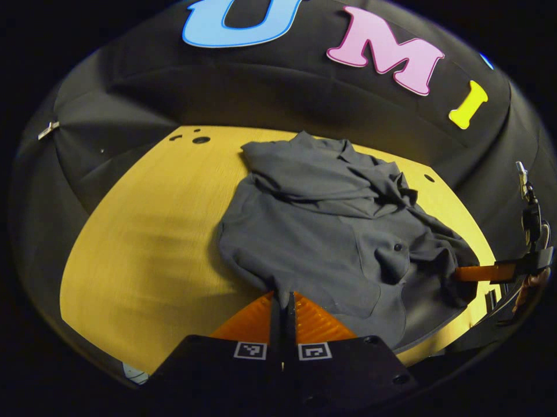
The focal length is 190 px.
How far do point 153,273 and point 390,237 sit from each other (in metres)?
0.37

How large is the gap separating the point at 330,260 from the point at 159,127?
2.275 ft

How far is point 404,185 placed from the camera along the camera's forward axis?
0.37 m

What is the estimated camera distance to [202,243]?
0.25 meters

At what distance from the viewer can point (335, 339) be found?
0.07m

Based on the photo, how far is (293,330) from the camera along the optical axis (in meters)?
0.08

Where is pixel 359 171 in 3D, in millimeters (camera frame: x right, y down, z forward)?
(164, -88, 346)

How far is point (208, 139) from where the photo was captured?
486mm

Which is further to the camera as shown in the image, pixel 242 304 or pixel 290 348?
pixel 242 304

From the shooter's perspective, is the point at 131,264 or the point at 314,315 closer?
the point at 314,315

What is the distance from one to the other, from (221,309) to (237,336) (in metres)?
0.13

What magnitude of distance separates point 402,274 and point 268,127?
59.0 centimetres

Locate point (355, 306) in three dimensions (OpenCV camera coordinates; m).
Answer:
(0.094, 0.137, 0.184)

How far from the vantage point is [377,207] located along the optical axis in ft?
1.07

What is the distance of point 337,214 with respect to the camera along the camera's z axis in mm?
305

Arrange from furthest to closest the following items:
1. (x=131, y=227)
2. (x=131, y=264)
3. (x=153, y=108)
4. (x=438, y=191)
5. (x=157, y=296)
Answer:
1. (x=438, y=191)
2. (x=153, y=108)
3. (x=131, y=227)
4. (x=131, y=264)
5. (x=157, y=296)

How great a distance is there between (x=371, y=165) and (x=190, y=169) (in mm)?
494

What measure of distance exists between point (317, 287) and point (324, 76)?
0.55 m

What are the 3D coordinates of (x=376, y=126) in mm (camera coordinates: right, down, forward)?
(331, -324, 517)

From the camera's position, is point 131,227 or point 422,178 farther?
point 422,178

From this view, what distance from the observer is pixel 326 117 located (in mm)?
514

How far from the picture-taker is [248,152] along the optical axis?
1.249ft

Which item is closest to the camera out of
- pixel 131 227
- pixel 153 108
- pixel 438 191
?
pixel 131 227
